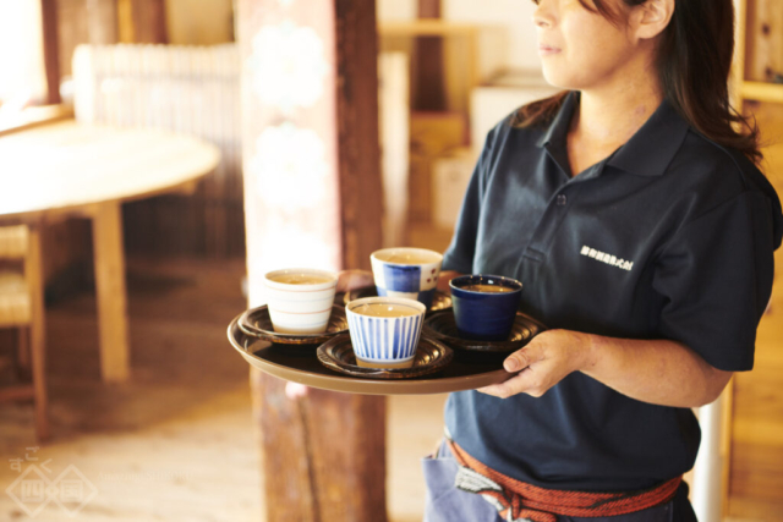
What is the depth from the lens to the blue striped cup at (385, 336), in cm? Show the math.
Edges: (345, 312), (425, 312)
Actual span across the view: about 10.2 cm
Span in pixels = 425 - 345 = 80 px
Focal length: about 820 px
Depth = focal length * actual span / span in pixels = 820 * 10.2 / 80 = 104.5 cm
